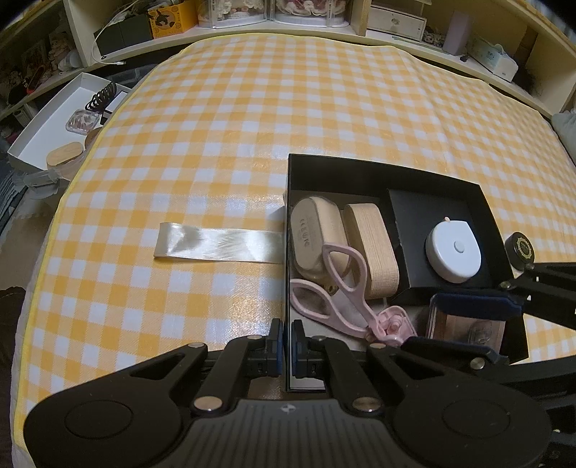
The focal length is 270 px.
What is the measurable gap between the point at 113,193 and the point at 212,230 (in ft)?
0.435

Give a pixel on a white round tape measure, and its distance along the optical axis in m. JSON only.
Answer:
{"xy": [454, 250], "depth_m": 0.185}

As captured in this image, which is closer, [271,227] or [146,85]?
[271,227]

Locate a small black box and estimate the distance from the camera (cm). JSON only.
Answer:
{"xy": [425, 212], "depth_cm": 22.0}

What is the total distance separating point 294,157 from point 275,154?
85mm

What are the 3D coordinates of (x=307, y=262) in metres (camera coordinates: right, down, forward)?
(0.015, 0.000, 0.199)

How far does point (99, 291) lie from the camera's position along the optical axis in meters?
0.206

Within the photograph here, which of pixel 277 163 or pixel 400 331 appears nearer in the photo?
pixel 400 331

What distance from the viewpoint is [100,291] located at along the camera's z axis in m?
0.206

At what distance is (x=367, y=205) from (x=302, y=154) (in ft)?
0.231

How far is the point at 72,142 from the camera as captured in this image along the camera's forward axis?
1.343 ft

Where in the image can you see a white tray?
[61, 122]

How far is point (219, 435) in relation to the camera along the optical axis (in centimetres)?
4.9

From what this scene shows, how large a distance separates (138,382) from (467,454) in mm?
86

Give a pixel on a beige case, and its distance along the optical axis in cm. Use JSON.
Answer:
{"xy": [317, 234], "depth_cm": 19.9}

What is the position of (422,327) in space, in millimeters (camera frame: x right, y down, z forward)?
(121, 57, 214)

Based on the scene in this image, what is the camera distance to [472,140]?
0.336 metres

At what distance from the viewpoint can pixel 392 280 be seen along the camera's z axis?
0.196 meters

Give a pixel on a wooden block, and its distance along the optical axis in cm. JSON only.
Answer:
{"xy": [374, 248], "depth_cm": 20.3}

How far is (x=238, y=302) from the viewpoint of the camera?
0.714 feet

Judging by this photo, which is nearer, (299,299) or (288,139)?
(299,299)

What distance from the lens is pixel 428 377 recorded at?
0.072 metres

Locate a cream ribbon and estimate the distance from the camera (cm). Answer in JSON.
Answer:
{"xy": [220, 245], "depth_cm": 23.4}
